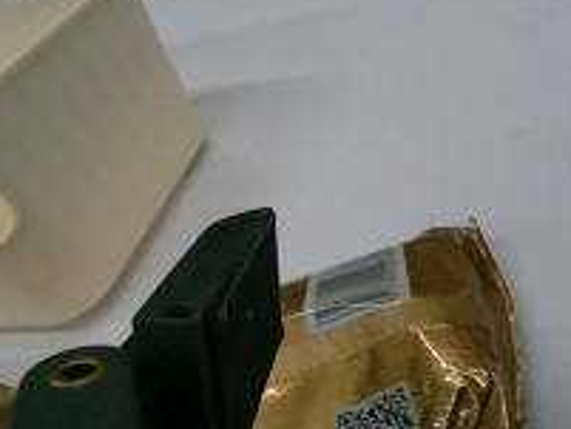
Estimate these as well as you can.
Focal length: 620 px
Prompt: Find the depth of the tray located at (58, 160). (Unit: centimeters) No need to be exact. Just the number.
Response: 24

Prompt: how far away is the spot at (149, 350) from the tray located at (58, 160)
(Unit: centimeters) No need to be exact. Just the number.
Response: 18

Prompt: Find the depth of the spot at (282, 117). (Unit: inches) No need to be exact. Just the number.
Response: 12

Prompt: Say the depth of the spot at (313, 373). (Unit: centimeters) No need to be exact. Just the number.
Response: 16

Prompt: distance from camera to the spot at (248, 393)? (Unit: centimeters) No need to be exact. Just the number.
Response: 9

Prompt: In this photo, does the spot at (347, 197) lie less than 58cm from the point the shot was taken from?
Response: Yes

